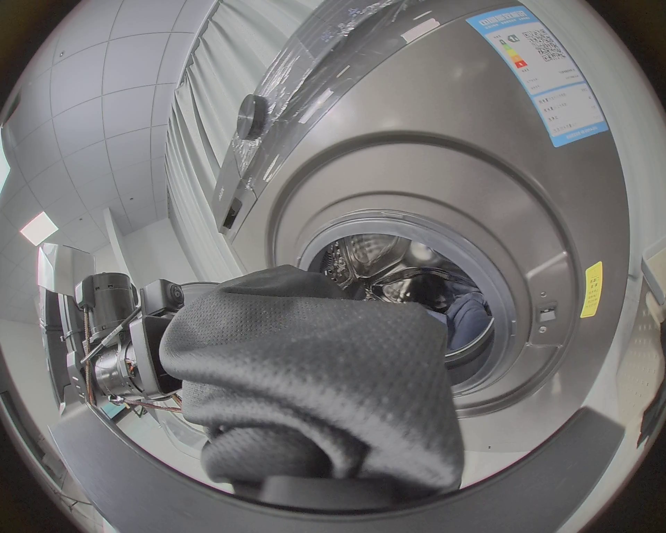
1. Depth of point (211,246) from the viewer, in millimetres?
1443 millimetres
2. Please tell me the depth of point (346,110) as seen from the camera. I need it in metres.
0.125 metres
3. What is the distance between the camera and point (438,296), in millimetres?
525 millimetres
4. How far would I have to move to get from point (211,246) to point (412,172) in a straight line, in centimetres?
176.5 centimetres
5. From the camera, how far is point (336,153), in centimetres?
15.6 centimetres
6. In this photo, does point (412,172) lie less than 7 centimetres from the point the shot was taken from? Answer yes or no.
No
